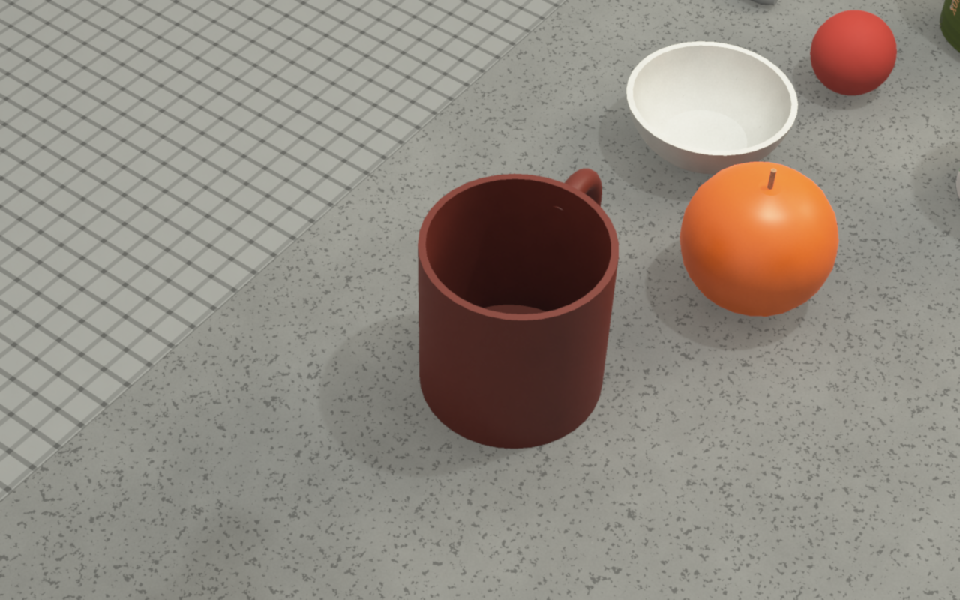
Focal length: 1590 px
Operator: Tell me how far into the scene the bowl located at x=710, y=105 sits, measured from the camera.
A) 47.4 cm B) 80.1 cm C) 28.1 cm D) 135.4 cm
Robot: B)
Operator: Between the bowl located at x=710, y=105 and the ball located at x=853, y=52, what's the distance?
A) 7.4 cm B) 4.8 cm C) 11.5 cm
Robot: A)
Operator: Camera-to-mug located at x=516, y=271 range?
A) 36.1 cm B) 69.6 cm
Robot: B)
